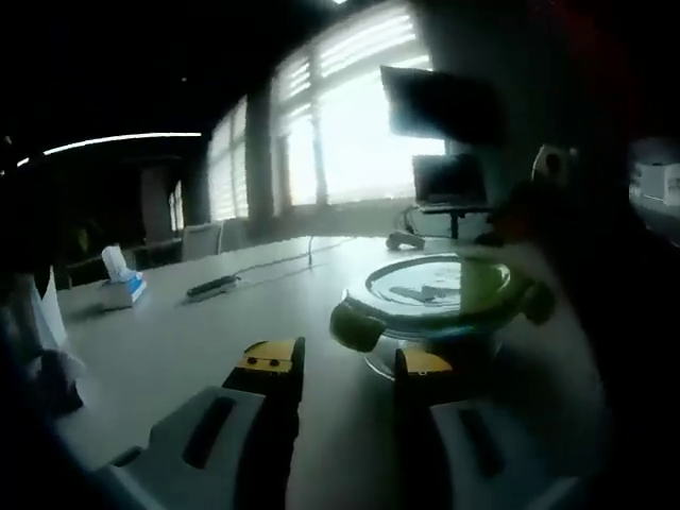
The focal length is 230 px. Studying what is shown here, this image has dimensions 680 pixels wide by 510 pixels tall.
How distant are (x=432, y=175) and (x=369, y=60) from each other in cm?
127.4

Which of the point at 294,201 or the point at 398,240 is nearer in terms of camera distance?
the point at 398,240

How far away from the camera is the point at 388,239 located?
2.439 ft

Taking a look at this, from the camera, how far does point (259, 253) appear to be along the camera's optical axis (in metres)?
0.875

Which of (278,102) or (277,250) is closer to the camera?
(277,250)

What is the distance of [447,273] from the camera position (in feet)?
0.659

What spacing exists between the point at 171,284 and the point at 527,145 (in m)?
1.595

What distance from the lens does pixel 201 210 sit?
13.437ft

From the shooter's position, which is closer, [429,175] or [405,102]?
[405,102]

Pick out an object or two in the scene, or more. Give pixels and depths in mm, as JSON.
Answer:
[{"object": "dark flat remote-like bar", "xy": [214, 286], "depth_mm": 405}, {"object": "pale green lid", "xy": [436, 298], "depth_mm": 151}]

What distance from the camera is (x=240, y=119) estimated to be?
264.6 centimetres

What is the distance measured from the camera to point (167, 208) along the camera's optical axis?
379.7 centimetres

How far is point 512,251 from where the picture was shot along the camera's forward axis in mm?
518

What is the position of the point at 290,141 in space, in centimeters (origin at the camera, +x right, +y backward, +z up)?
(-55.9, -205.7, 104.5)

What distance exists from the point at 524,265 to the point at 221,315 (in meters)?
0.608

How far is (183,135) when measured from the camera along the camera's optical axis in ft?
9.592

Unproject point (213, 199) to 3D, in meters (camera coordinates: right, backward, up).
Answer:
(-2.439, -3.553, 0.847)

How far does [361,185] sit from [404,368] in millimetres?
1659
